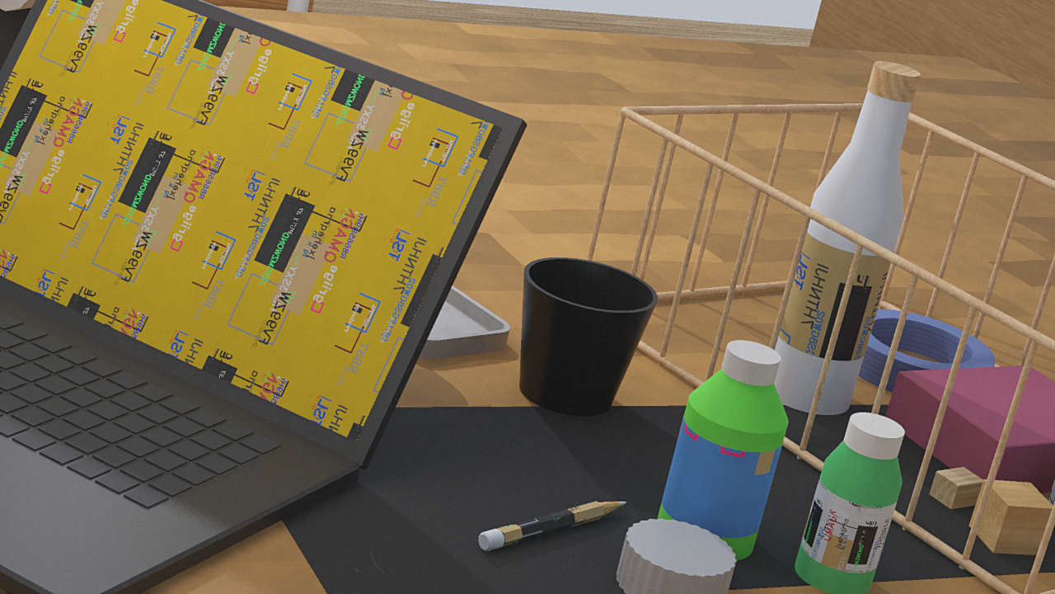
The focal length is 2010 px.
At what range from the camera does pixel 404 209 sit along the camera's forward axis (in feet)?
3.717

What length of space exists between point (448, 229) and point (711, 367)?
0.268 m

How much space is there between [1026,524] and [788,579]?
0.569ft

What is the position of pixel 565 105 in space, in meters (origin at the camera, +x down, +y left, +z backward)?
(-0.181, -0.036, -1.905)

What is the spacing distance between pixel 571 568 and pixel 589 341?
19.3 cm

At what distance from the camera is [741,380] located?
42.68 inches

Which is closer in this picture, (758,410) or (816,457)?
(758,410)

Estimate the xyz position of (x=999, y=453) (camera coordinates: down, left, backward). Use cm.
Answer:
(8.8, -26.6, -113.5)

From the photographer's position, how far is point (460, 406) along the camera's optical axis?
122.8 cm

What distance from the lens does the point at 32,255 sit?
121.1cm

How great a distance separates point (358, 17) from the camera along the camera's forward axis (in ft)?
6.721

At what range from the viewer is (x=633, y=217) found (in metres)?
1.635

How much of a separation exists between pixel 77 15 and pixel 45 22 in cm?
2.3

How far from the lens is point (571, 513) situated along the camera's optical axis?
3.624 feet

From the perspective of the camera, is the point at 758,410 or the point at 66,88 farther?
the point at 66,88

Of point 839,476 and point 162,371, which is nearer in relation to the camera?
point 839,476

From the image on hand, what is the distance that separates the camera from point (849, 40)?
20.379 feet
